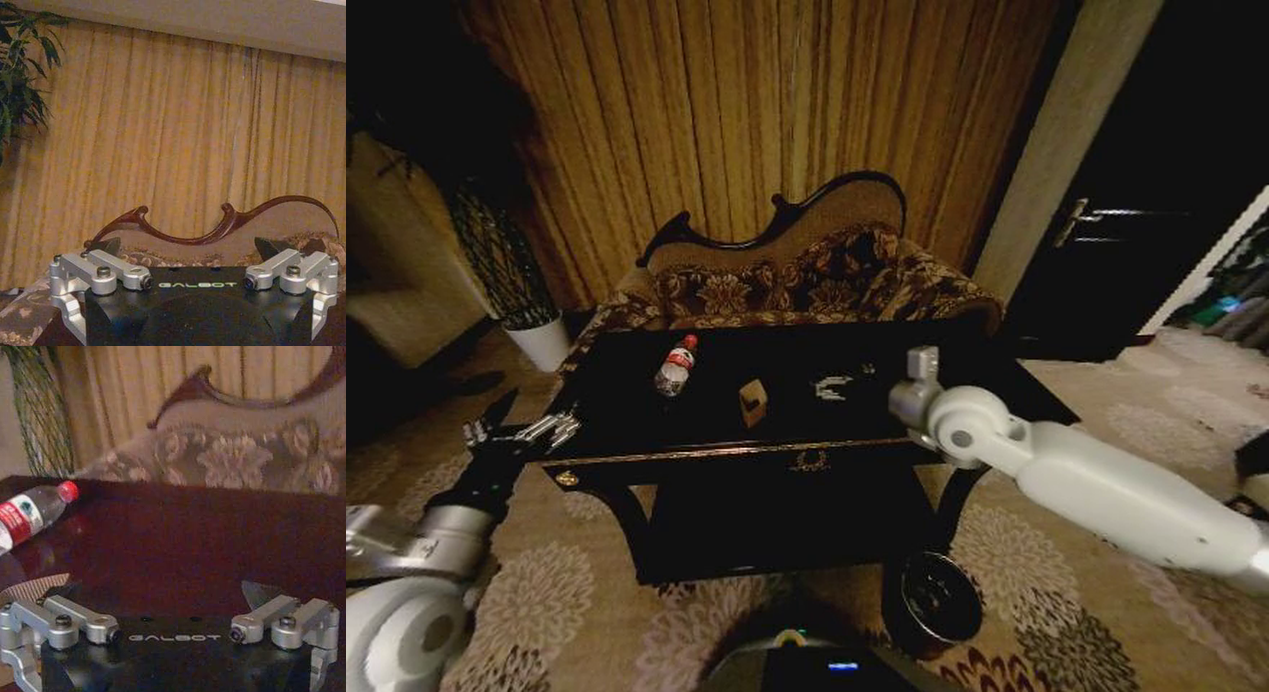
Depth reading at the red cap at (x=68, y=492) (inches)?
21.0 in
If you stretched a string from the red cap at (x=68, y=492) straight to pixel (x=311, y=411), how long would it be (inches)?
49.4 in
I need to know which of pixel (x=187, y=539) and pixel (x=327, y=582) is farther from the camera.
Pixel (x=187, y=539)
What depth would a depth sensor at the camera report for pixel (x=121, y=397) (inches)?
95.3 in
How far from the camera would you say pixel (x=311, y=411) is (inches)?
57.0 in
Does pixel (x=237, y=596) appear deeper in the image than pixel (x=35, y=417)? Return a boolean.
False
